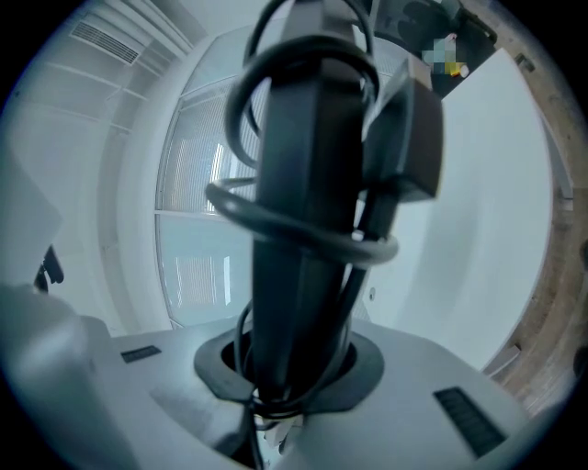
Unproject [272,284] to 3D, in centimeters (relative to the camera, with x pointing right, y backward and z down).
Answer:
(-1.0, -6.3, 2.3)

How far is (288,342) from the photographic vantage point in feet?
0.213

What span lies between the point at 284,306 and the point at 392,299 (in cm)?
47.4

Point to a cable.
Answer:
(302,229)

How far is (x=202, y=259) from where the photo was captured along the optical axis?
80.8 cm

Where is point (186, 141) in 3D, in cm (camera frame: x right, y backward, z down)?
(-76.5, -73.2, -67.6)

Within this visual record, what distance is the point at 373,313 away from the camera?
460mm

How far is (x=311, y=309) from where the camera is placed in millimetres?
64

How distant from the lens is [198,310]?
2.869 feet

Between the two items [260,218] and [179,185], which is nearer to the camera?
[260,218]

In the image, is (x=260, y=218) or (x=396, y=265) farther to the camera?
(x=396, y=265)

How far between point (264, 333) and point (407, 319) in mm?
412

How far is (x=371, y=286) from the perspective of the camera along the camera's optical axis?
1.775ft

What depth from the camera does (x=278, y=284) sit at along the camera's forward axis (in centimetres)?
6.2

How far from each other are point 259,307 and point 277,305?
0.011 metres

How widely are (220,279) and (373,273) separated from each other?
2.829ft

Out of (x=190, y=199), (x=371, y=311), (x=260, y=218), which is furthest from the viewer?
(x=190, y=199)

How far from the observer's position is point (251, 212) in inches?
2.43
